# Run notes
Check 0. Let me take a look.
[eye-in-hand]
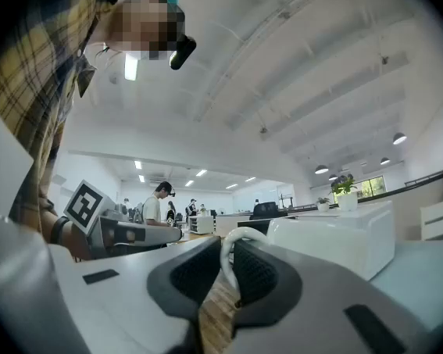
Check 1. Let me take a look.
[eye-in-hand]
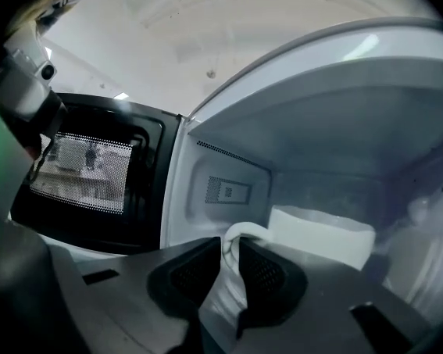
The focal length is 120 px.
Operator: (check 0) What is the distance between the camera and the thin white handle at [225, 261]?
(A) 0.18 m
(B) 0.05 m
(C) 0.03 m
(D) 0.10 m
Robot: D
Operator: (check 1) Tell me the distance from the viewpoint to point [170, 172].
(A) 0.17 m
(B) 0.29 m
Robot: A
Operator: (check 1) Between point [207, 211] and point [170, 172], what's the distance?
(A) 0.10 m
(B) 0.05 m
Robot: A
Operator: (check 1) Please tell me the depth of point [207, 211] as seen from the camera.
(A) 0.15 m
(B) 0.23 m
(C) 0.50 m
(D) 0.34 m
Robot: B
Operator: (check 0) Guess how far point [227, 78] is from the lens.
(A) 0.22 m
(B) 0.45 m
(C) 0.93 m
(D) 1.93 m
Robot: D
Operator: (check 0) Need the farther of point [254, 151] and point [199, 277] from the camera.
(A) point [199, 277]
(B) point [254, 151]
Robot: B
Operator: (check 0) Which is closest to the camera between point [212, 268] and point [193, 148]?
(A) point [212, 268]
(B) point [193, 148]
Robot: A
